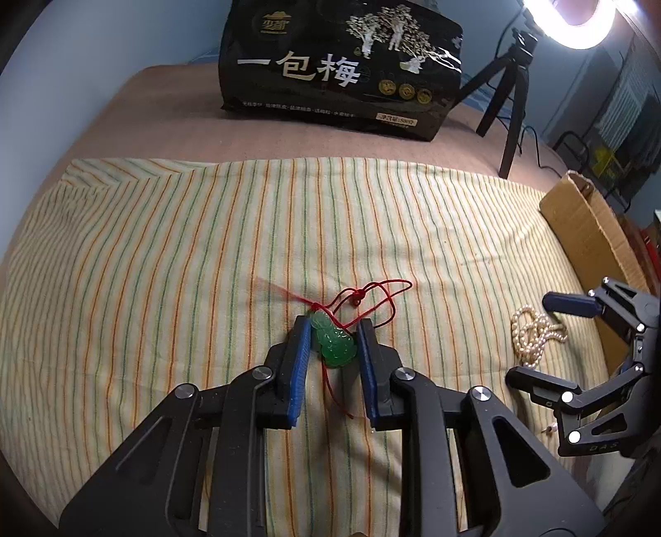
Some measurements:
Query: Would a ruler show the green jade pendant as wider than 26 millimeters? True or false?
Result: False
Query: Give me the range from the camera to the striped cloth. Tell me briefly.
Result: 113 millimeters or so.
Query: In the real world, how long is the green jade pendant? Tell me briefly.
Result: It's 29 millimeters long.
